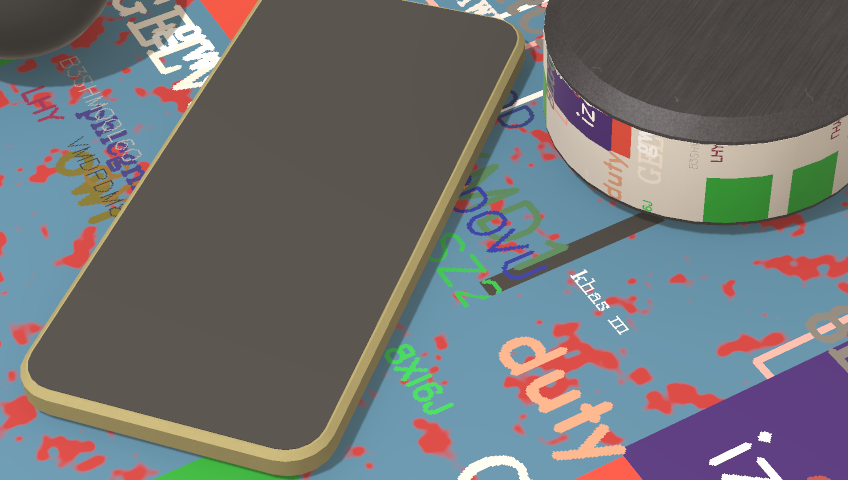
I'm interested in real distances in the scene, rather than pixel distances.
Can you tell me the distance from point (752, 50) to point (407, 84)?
0.09 meters

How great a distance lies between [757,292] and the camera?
44.6 cm

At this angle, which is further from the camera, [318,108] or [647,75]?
[318,108]

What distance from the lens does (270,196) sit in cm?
46.3

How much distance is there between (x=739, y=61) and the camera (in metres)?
0.45

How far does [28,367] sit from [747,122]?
172 mm

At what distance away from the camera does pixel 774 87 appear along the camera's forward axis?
0.44 m

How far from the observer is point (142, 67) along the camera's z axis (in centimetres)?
51.2

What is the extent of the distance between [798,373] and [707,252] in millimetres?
42

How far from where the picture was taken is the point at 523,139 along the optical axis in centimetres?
48.6

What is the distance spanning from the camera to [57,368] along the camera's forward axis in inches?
16.81

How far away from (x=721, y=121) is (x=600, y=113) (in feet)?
0.10

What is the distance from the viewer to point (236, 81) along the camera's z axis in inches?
19.43

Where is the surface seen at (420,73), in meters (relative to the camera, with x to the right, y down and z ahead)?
(-0.001, -0.043, 0.493)

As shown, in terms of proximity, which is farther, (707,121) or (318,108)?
(318,108)

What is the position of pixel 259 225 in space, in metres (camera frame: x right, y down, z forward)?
(-0.039, -0.003, 0.456)

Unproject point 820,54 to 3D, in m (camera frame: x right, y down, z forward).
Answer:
(0.094, -0.044, 0.451)

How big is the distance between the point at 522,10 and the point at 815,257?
0.12 m

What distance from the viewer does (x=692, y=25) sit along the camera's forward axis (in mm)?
460

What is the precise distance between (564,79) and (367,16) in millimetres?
76
